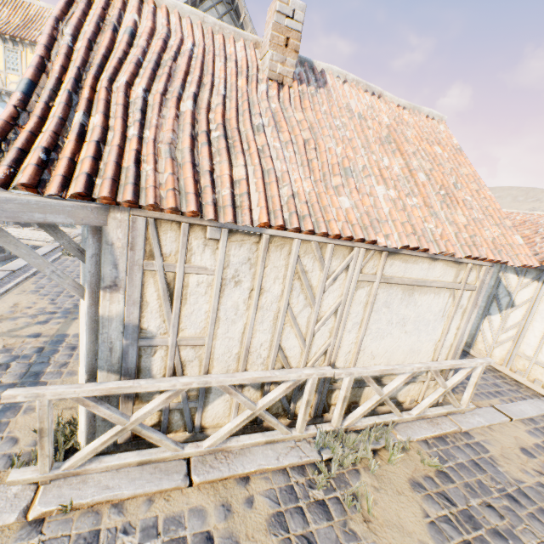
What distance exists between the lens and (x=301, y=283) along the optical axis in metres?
3.49

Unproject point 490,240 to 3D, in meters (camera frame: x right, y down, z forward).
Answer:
(3.81, -0.55, 4.73)

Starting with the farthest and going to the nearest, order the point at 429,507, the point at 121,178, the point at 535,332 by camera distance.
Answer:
the point at 535,332 → the point at 429,507 → the point at 121,178

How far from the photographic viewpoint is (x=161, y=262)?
281 cm

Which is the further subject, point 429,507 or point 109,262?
point 429,507

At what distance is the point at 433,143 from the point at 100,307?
689 centimetres

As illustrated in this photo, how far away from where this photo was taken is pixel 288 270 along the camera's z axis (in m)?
3.37

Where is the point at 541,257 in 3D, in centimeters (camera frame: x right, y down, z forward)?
(606, -32, 611)

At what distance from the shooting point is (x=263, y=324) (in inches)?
137

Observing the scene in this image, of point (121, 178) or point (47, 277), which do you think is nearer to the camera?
point (121, 178)

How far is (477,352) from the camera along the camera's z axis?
25.9 ft

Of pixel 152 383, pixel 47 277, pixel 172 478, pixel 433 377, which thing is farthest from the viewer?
pixel 47 277

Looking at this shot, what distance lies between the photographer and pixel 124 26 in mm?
3783

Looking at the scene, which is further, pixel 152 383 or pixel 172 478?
pixel 172 478

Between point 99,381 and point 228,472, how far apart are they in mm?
1823

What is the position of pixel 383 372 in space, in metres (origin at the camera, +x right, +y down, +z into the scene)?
(1.65, 1.49, 4.01)

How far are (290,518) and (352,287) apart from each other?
8.94 ft

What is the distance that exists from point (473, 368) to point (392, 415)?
1712 millimetres

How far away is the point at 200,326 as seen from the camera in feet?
10.5

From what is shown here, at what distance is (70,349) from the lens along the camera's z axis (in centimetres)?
495

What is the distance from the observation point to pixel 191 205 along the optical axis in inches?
105

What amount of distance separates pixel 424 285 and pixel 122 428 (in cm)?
441

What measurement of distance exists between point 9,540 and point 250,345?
2.68 m
